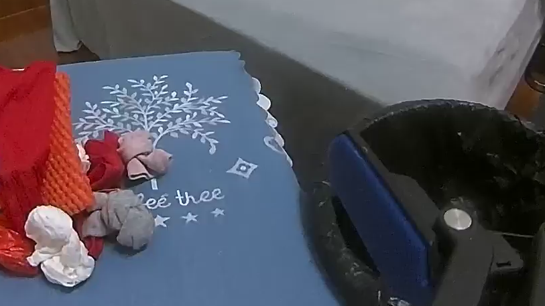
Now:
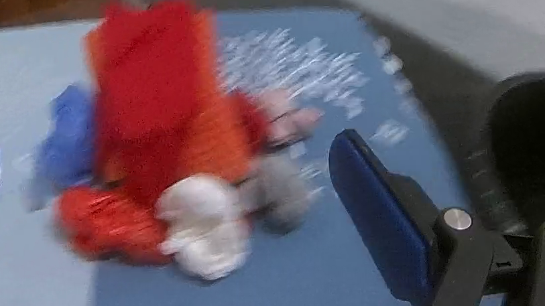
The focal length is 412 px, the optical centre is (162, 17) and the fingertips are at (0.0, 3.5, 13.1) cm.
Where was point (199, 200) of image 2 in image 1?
[48, 225]
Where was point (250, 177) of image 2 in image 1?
[97, 208]
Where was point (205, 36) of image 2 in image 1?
[63, 92]
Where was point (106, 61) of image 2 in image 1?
out of view
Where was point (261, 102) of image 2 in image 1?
[120, 144]
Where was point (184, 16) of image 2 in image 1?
[47, 75]
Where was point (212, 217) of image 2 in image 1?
[59, 238]
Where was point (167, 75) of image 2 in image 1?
[29, 125]
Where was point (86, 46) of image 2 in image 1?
out of view
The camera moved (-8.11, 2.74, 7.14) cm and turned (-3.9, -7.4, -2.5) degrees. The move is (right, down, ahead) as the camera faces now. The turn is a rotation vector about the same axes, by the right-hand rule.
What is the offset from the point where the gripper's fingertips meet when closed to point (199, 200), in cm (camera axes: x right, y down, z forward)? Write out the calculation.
Same point in image 1: (48, 225)
Lens distortion: too large to triangulate
Depth ≈ 22.9 cm
Right of the camera ≈ 2.2 cm
Down from the camera ≈ 11.0 cm
Offset = (right, down, depth) − fingertips = (2.2, 11.0, 22.9) − (0.0, 3.5, 13.1) = (2.2, 7.5, 9.8) cm
Between the fingers? no
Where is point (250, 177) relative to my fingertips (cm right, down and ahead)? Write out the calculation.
Same point in image 1: (97, 208)
Lens distortion: too large to triangulate
Depth ≈ 26.9 cm
Right of the camera ≈ 6.1 cm
Down from the camera ≈ 11.2 cm
Offset = (right, down, depth) − fingertips = (6.1, 11.2, 26.9) − (0.0, 3.5, 13.1) = (6.1, 7.7, 13.8) cm
Between the fingers? no
